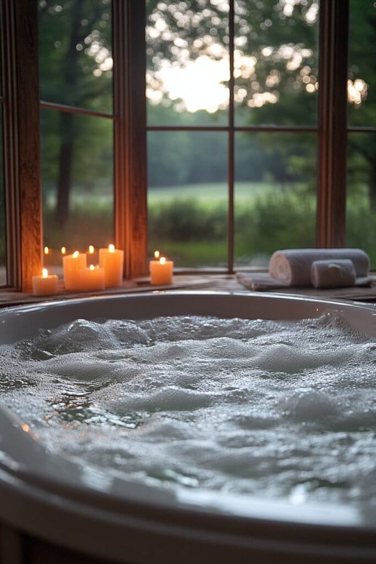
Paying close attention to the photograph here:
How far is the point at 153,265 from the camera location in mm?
2863

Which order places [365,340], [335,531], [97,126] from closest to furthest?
1. [335,531]
2. [365,340]
3. [97,126]

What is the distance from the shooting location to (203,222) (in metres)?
3.42

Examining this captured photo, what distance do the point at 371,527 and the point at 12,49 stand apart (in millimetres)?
2427

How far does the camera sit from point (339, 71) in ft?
10.5

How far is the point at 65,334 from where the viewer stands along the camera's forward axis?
209cm

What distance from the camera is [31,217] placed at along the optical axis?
262cm

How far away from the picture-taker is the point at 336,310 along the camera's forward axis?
7.22ft

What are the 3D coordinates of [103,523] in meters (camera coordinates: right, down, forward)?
(-0.10, 0.28, 0.70)

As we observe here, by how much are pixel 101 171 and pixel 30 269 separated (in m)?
0.71

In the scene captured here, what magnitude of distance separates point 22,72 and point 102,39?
0.61 meters

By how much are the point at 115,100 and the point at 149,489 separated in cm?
262

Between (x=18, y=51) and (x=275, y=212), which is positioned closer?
(x=18, y=51)

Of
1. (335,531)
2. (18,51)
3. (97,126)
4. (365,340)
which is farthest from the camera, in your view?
(97,126)

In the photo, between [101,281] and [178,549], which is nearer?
[178,549]

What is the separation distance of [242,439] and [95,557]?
0.55 m

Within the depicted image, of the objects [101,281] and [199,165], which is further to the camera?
[199,165]

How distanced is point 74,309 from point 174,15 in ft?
5.75

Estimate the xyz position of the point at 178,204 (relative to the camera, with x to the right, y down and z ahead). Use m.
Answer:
(-0.05, -0.45, 3.47)

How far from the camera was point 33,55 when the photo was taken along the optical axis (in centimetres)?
254

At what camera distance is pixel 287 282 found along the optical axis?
2.71 meters

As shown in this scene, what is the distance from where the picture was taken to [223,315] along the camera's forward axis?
7.86ft

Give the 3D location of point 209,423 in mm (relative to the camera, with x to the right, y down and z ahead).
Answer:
(47, 310, 1332)
